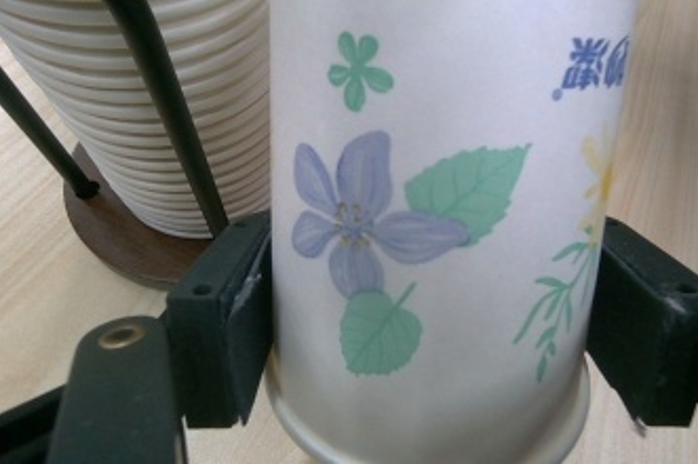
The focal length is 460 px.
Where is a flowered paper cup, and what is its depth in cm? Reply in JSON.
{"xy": [450, 58], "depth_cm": 4.9}
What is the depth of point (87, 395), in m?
0.05
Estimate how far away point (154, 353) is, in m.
0.06
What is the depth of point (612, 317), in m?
0.07
